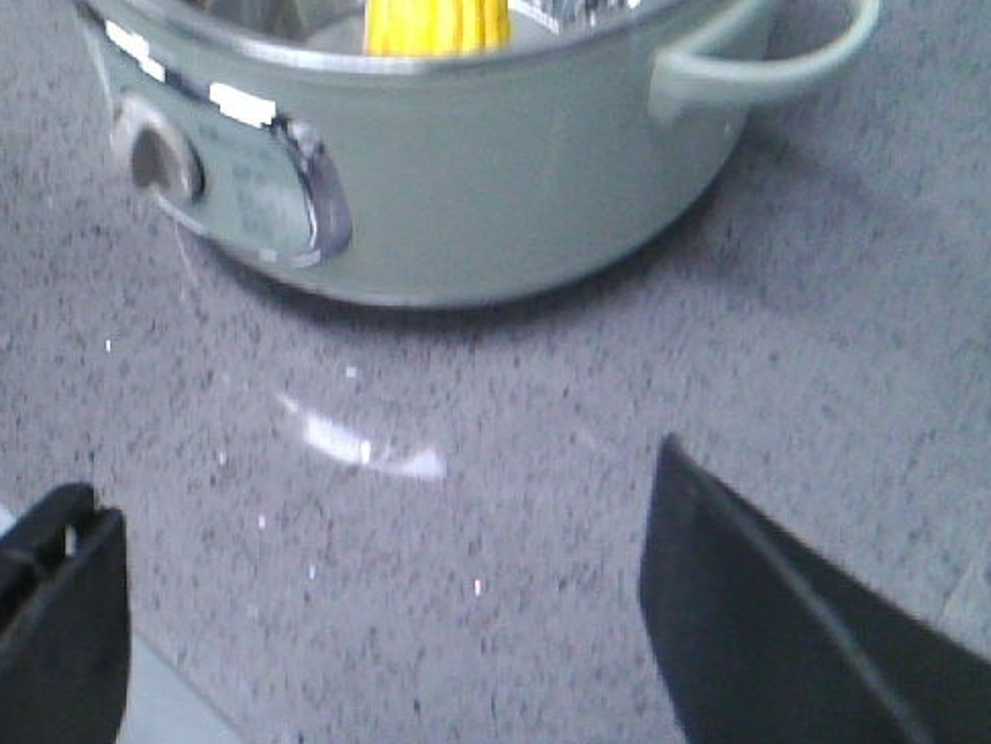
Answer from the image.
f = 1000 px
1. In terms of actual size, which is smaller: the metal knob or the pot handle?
The metal knob.
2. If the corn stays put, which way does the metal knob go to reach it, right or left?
Right.
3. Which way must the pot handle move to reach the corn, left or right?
Left.
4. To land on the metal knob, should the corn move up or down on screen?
Down.
